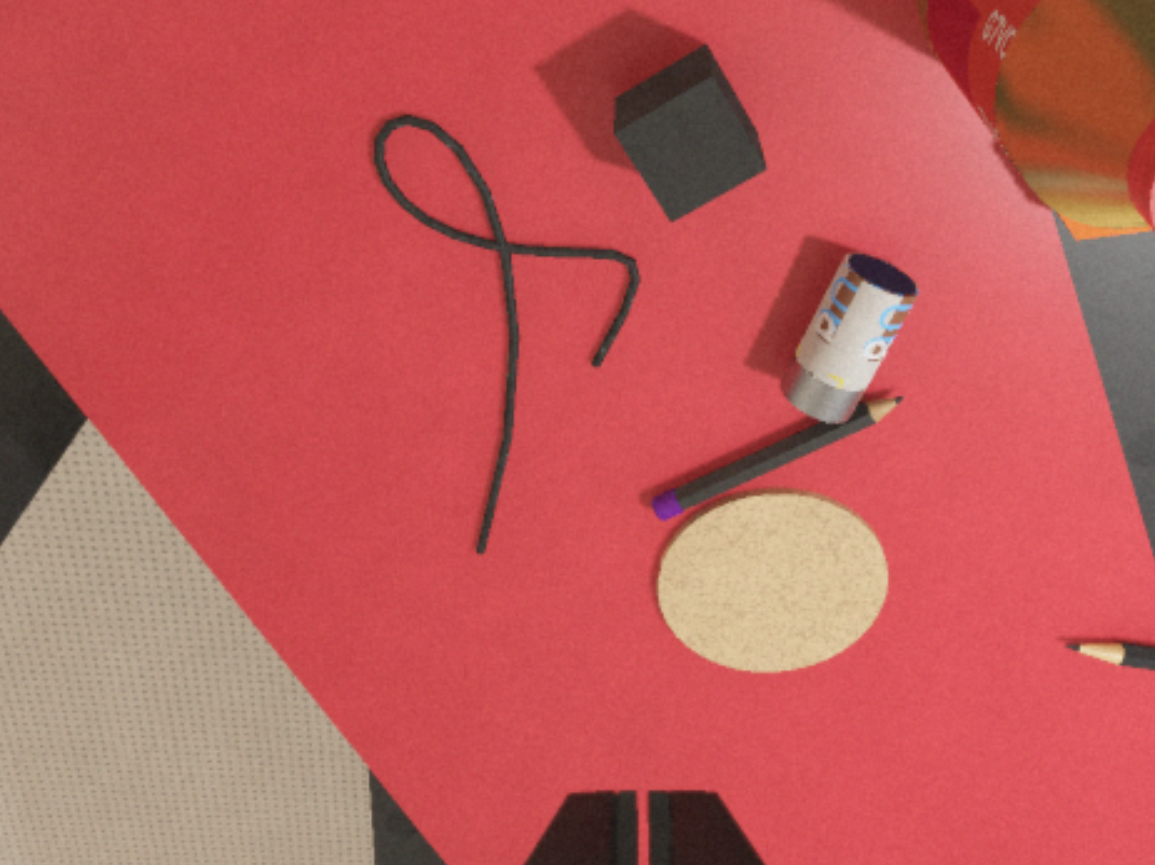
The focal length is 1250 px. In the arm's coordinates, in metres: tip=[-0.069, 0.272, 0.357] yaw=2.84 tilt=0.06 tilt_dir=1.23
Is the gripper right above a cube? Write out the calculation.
Cube: pixel (687, 133)
Spot straight below the gripper: (635, 40)
Error right in the image ≈ 0.015 m
Error up in the image ≈ -0.017 m
Image right, in the arm's axes = (cos(yaw), sin(yaw)) = (cos(2.84), sin(2.84)) = (-0.955, 0.297)
Image up, in the arm's axes = (-sin(yaw), cos(yaw)) = (-0.297, -0.955)
Move = error right * image right + error up * image up = 0.015 * (-0.955, 0.297) + (-0.017) * (-0.297, -0.955) = (-0.009, 0.021) m
Goal = tip + move = (-0.069, 0.272) + (-0.009, 0.021) = (-0.078, 0.293) m
Length of the move = sqrt((-0.009)^2 + 0.021^2) = 0.023 m
Lined up (within 0.02 m)? 0.023 >= 0.02, so no
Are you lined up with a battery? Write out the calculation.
Battery: pixel (849, 337)
Spot straight below the gripper: (635, 40)
Error right in the image ≈ 0.066 m
Error up in the image ≈ -0.087 m
Image right, in the arm's axes = (cos(yaw), sin(yaw)) = (cos(2.84), sin(2.84)) = (-0.955, 0.297)
Image up, in the arm's axes = (-sin(yaw), cos(yaw)) = (-0.297, -0.955)
Move = error right * image right + error up * image up = 0.066 * (-0.955, 0.297) + (-0.087) * (-0.297, -0.955) = (-0.037, 0.103) m
Goal = tip + move = (-0.069, 0.272) + (-0.037, 0.103) = (-0.106, 0.375) m
Length of the move = sqrt((-0.037)^2 + 0.103^2) = 0.109 m
Lined up (within 0.02 m)? 0.109 >= 0.02, so no
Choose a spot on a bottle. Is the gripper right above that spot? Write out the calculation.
Bottle: pixel (1116, 73)
Spot straight below the gripper: (635, 40)
Error right in the image ≈ 0.096 m
Error up in the image ≈ 0.027 m (measured parallel to the ground, though from here the point appears below the landing spot)
Image right, in the arm's axes = (cos(yaw), sin(yaw)) = (cos(2.84), sin(2.84)) = (-0.955, 0.297)
Image up, in the arm's axes = (-sin(yaw), cos(yaw)) = (-0.297, -0.955)
Move = error right * image right + error up * image up = 0.096 * (-0.955, 0.297) + 0.027 * (-0.297, -0.955) = (-0.100, 0.003) m
Goal = tip + move = (-0.069, 0.272) + (-0.100, 0.003) = (-0.169, 0.275) m
Length of the move = sqrt((-0.100)^2 + 0.003^2) = 0.100 m
Lined up (within 0.02 m)? 0.100 >= 0.02, so no
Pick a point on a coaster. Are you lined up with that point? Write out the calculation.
Coaster: pixel (772, 579)
Spot straight below the gripper: (635, 40)
Error right in the image ≈ 0.049 m
Error up in the image ≈ -0.202 m
Image right, in the arm's axes = (cos(yaw), sin(yaw)) = (cos(2.84), sin(2.84)) = (-0.955, 0.297)
Image up, in the arm's axes = (-sin(yaw), cos(yaw)) = (-0.297, -0.955)
Move = error right * image right + error up * image up = 0.049 * (-0.955, 0.297) + (-0.202) * (-0.297, -0.955) = (0.013, 0.207) m
Goal = tip + move = (-0.069, 0.272) + (0.013, 0.207) = (-0.056, 0.479) m
Length of the move = sqrt(0.013^2 + 0.207^2) = 0.207 m
Lined up (within 0.02 m)? 0.207 >= 0.02, so no
